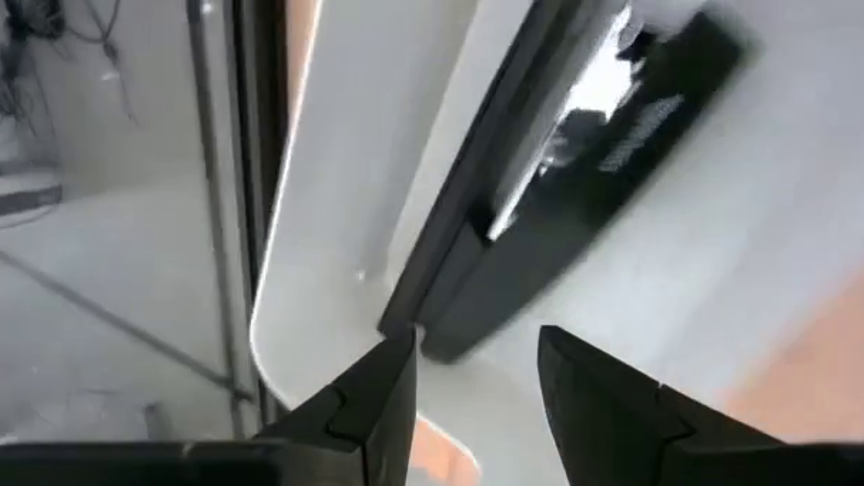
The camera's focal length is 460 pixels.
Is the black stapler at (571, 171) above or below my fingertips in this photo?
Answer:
above
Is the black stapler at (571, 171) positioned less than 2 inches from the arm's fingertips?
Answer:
no
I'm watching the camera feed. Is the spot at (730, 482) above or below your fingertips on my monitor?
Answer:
below
